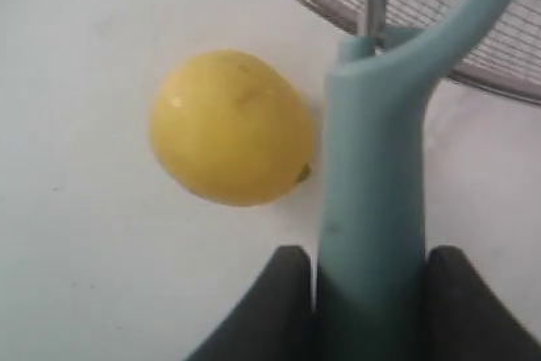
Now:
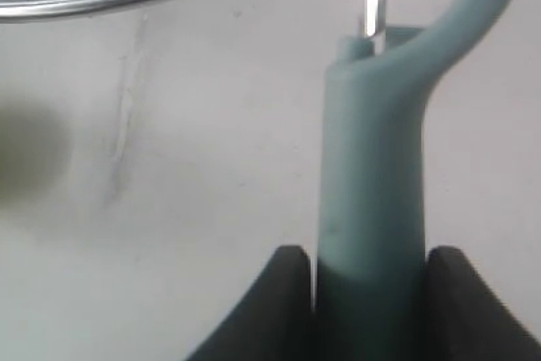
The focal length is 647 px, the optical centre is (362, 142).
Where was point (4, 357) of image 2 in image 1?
hidden
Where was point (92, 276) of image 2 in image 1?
hidden
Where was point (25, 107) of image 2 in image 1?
hidden
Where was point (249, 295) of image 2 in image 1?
on the gripper
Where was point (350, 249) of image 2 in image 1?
moved
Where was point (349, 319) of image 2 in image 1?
moved
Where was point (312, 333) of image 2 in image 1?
on the gripper
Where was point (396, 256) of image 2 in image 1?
moved
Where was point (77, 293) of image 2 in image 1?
hidden
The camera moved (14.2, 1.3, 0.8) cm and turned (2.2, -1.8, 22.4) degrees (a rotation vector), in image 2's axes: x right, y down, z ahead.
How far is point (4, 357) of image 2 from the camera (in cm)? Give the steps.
In image 1: hidden, so can't triangulate
Estimated depth ≈ 28.3 cm
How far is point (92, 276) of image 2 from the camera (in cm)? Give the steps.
In image 1: hidden, so can't triangulate
Estimated depth ≈ 27.8 cm
